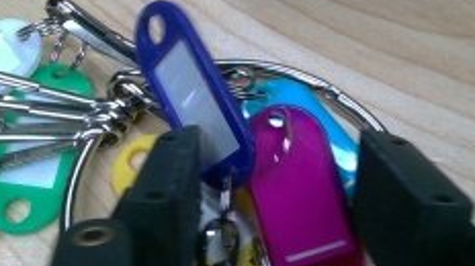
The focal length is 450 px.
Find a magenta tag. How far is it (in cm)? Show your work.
Location: (299, 197)
Opposite edges: (261, 218), (343, 193)
Size in the image = sqrt((343 - 261)**2 + (218 - 193)**2) = 86 px
Actual size ~ 2.0 cm
Distance from the camera = focal length * actual size / size in the image = 450 * 2.0 / 86 = 10.5 cm
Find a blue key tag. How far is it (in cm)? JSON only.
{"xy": [181, 72], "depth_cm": 9.7}
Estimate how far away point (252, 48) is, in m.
0.133
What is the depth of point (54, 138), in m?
0.112
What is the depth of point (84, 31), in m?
0.121
